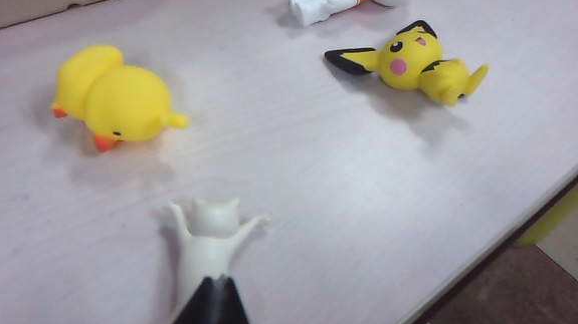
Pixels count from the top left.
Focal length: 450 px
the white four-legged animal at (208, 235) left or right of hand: Left
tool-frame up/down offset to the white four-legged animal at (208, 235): 45 millimeters down
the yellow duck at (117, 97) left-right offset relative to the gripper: 54 millimeters to the left
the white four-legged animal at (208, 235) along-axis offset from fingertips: 62 millimeters
